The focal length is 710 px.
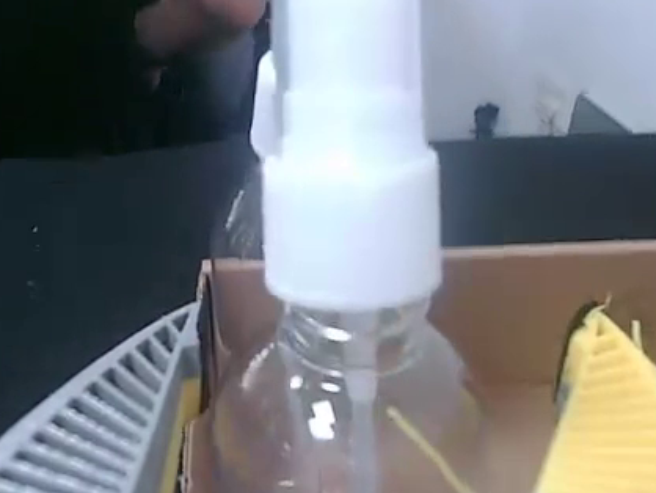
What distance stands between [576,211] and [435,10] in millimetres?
1262

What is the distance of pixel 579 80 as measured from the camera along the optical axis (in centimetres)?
127.6

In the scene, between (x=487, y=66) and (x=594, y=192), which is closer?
(x=594, y=192)

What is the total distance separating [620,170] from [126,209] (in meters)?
0.254

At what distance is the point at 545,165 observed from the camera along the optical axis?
0.382 m

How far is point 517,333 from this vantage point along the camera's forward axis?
0.740 feet

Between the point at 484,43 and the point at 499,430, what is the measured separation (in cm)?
140.4

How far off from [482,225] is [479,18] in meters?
1.272

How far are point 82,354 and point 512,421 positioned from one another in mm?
146

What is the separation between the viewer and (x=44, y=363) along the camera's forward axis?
0.249 meters

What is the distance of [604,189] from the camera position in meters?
0.366

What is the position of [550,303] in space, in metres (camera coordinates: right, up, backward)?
(0.066, -0.017, -0.220)

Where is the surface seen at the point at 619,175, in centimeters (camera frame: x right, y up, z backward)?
(15.0, 3.7, -37.7)

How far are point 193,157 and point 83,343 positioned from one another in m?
0.145

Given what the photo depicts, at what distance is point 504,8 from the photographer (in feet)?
4.789

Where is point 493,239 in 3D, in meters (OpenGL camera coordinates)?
(0.073, 0.003, -0.323)

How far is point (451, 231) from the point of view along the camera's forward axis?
1.071 feet

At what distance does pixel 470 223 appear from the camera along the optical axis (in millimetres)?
333

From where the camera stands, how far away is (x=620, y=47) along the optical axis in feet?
3.746
